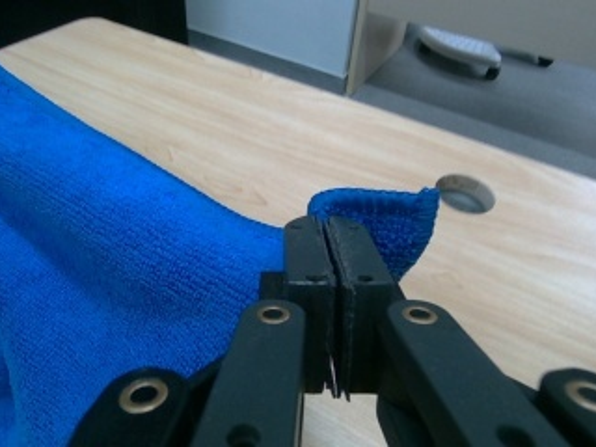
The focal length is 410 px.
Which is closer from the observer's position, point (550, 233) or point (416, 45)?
point (550, 233)

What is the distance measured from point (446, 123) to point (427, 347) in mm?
1563

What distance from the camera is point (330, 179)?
350 mm

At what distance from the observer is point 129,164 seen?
14.3 centimetres

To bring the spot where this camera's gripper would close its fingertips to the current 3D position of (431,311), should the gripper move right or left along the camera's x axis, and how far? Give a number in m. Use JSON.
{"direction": "right", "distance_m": 0.018}

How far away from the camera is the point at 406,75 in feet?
5.65

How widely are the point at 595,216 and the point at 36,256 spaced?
0.39 metres

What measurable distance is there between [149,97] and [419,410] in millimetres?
435

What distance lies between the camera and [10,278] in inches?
5.39

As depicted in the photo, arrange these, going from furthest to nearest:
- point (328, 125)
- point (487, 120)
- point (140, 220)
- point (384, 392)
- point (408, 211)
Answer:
point (487, 120), point (328, 125), point (140, 220), point (408, 211), point (384, 392)

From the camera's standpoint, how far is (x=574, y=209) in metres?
0.34

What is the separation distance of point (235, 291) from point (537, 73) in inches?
83.10

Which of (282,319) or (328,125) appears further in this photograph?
(328,125)

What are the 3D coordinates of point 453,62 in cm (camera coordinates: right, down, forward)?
(69.3, -72.0, 182.1)

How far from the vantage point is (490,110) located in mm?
1559

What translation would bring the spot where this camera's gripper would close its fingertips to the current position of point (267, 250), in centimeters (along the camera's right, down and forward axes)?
(-1.4, -0.1, 0.4)

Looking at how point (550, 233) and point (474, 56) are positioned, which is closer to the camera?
point (550, 233)

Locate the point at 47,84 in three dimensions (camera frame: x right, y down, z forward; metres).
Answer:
(-0.274, -0.152, 0.430)

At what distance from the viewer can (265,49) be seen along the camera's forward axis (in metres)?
1.67

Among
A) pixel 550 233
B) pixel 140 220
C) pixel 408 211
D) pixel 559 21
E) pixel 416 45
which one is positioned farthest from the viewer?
pixel 416 45

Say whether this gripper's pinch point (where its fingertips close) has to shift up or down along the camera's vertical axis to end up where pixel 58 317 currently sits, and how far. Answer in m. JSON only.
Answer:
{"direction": "down", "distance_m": 0.022}

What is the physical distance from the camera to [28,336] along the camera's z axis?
4.93 inches

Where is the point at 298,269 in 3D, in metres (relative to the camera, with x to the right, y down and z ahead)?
(0.000, 0.009, 0.083)

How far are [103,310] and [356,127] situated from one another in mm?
330

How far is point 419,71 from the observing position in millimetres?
1745

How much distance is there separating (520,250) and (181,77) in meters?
0.38

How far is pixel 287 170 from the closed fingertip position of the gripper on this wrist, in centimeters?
24.7
